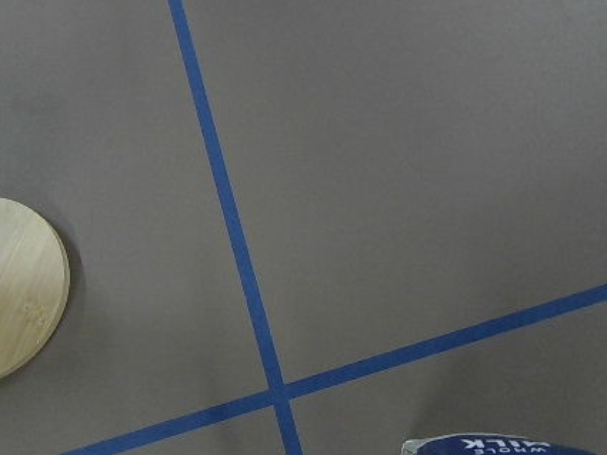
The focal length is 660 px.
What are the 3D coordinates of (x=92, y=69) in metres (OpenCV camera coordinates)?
(-0.160, -0.120, 0.510)

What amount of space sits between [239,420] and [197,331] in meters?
0.064

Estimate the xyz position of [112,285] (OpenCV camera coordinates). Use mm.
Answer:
(-130, 40, 459)

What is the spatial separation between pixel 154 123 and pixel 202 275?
4.82 inches

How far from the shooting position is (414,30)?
1.628 feet

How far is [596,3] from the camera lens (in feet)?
1.607

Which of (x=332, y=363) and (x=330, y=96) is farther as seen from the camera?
(x=330, y=96)

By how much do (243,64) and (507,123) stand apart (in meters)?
0.199

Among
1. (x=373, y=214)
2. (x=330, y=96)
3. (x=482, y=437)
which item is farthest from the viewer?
(x=330, y=96)

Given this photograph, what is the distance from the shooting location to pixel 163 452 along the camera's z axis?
1.391ft

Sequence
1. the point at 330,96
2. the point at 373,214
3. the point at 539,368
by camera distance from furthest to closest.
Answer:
the point at 330,96 → the point at 373,214 → the point at 539,368

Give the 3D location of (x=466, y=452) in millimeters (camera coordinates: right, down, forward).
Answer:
(67, 93, 271)

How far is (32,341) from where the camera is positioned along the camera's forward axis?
441mm

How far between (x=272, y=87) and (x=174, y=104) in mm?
73

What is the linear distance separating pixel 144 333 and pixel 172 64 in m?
0.202

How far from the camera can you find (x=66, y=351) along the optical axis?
0.448 meters

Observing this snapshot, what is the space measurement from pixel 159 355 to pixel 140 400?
0.097 ft

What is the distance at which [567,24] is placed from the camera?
0.486 meters

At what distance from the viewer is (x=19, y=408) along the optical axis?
0.440 m

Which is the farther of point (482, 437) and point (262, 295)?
point (262, 295)

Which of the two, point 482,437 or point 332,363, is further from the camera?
point 332,363

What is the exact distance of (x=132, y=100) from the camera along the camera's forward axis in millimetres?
499

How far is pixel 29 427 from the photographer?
43.6cm
